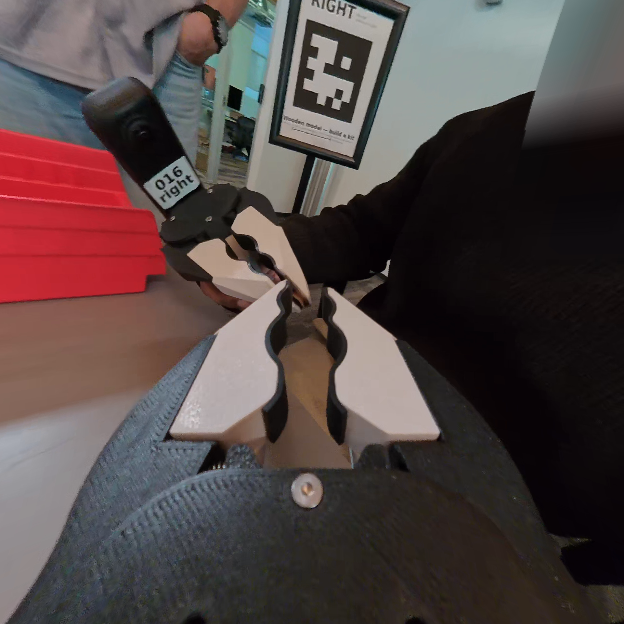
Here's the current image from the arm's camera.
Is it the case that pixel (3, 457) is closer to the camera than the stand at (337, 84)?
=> yes
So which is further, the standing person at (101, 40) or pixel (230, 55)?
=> pixel (230, 55)
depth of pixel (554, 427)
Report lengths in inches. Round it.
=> 9 in
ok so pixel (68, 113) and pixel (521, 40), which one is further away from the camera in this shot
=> pixel (521, 40)
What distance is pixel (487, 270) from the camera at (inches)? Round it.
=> 10 in
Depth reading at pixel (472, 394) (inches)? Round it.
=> 11 in
